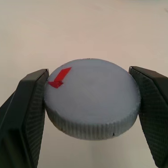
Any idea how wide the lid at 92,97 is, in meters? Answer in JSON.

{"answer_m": 0.043}

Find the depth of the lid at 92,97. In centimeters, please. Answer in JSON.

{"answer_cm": 7.8}

